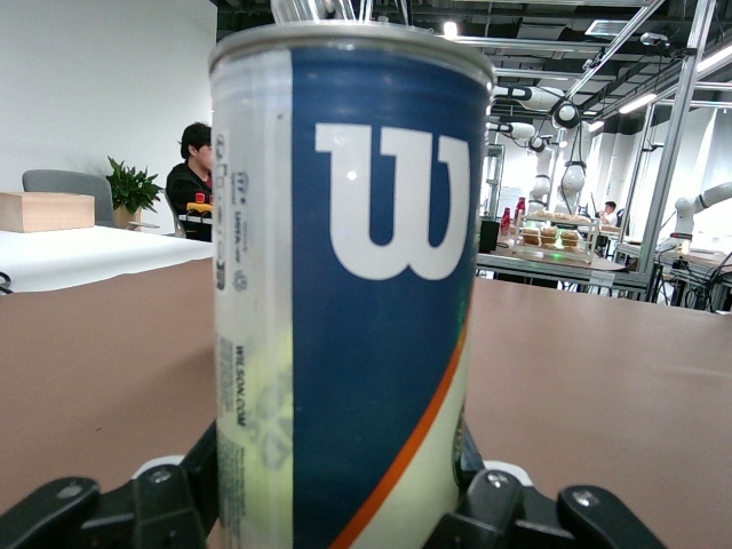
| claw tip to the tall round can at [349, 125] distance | 0.13m |
